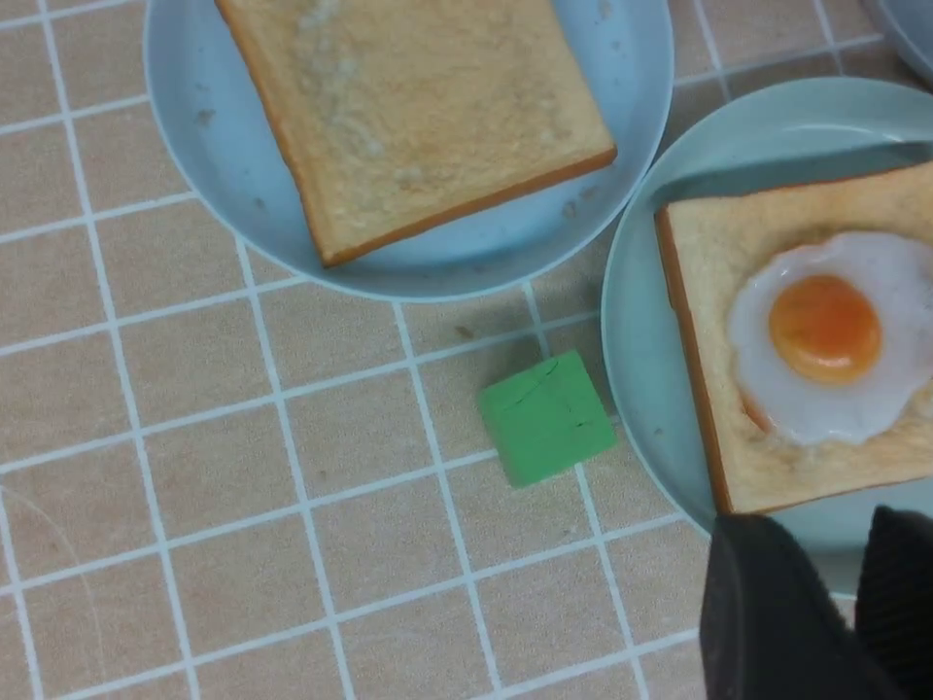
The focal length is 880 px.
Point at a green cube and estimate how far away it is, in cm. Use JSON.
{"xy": [544, 416], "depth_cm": 28.5}
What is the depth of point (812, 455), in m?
0.304
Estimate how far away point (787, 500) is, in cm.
30.1
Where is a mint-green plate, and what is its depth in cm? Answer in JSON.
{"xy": [812, 129], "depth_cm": 33.8}
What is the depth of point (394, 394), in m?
0.315
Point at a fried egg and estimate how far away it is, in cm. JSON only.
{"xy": [847, 312], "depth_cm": 30.7}
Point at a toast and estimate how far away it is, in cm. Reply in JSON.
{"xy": [432, 110], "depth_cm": 31.4}
